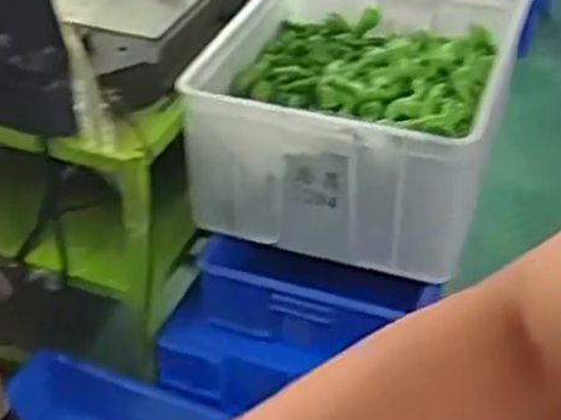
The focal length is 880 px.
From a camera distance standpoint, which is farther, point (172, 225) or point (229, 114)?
point (172, 225)

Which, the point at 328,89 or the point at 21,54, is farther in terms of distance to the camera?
the point at 328,89

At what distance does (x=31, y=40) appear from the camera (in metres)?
1.40

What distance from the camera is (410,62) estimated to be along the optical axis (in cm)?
155.7

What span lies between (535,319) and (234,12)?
134.1 cm

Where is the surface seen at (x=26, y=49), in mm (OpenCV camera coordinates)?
(-408, -258, 1405)

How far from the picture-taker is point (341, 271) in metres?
1.54

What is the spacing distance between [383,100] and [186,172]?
1.183 feet

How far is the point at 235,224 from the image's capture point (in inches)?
60.50

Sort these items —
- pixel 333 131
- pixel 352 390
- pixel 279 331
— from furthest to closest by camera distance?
pixel 279 331, pixel 333 131, pixel 352 390

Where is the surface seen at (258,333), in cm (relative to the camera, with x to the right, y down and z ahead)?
(-3.9, 21.7, 156.3)

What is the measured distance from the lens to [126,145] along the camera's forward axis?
1453 millimetres

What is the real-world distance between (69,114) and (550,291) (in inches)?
43.44

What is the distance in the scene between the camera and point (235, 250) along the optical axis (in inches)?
61.09

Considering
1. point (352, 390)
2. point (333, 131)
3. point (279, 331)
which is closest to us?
point (352, 390)

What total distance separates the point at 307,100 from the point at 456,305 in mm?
1181

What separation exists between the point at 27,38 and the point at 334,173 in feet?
1.76

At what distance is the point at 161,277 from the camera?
5.673 ft

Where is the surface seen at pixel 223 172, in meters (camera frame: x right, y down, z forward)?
(-0.095, -0.062, 1.460)

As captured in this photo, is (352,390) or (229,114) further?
(229,114)

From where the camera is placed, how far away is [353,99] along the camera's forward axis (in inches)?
61.32

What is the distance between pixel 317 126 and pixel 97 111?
356mm

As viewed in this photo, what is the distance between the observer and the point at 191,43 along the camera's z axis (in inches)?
63.94
